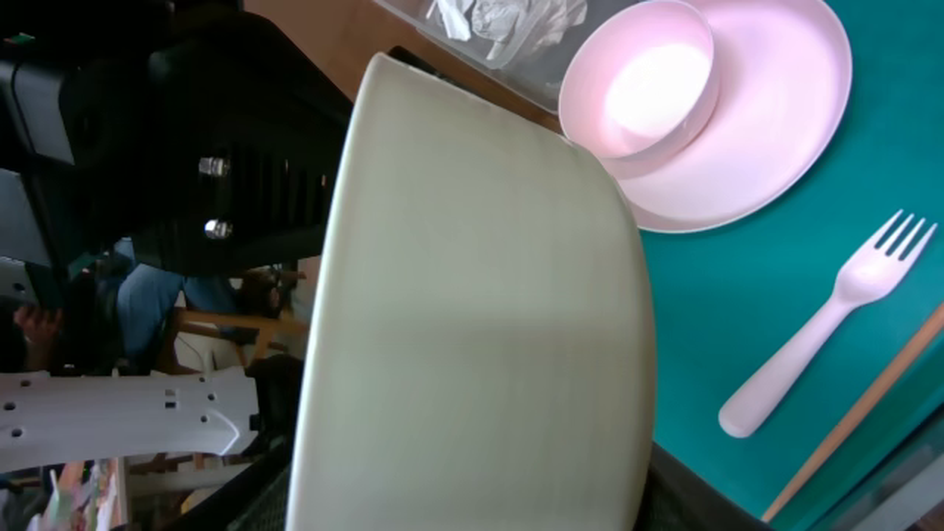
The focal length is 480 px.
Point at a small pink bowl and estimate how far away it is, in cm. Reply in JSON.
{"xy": [640, 80], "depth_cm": 38.3}
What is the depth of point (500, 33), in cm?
44.2
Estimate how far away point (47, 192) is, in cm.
10.2
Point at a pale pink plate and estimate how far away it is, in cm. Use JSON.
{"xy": [782, 42], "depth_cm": 31.6}
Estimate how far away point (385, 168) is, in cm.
6.6
